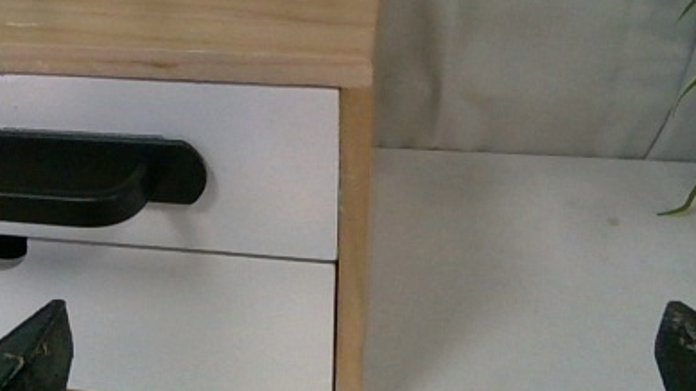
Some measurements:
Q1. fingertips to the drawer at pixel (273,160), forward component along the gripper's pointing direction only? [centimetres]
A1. about 16.4 centimetres

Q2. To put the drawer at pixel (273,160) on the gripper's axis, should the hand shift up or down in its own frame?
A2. down

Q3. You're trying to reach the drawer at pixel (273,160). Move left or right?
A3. left

